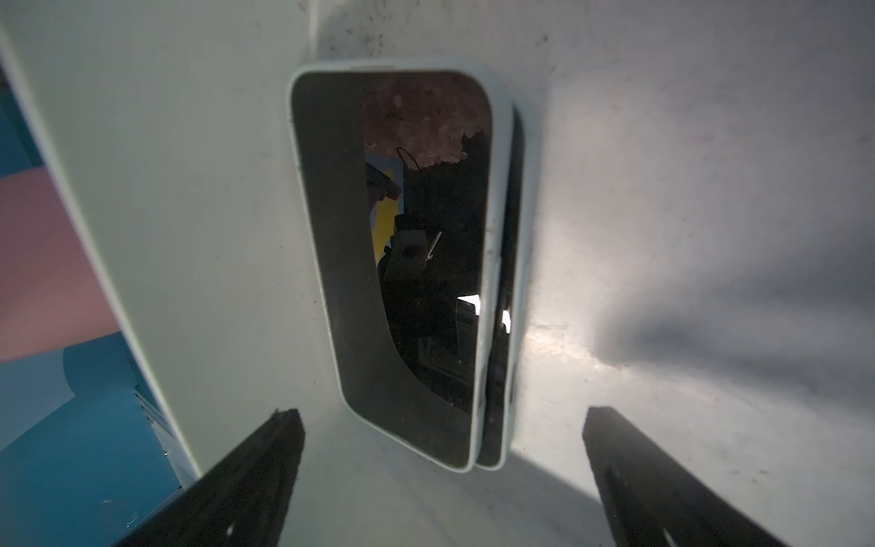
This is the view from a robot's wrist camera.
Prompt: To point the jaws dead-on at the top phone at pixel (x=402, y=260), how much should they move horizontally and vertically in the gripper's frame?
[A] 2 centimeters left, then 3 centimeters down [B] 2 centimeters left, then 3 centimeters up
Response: B

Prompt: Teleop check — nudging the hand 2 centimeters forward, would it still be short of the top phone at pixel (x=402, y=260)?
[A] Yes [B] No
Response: A

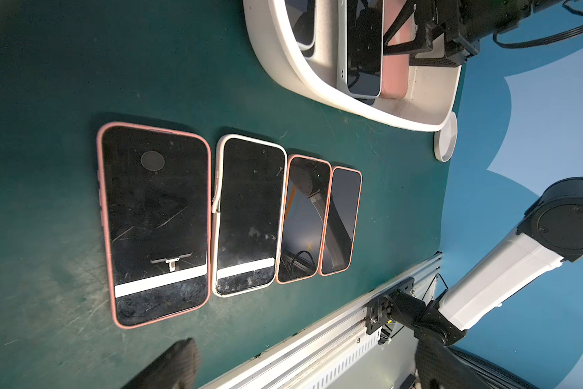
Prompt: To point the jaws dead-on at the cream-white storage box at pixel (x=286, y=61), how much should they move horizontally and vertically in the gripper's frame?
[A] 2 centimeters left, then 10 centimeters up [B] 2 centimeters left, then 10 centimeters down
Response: A

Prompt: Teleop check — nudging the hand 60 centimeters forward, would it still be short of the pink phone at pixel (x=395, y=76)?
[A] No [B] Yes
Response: A

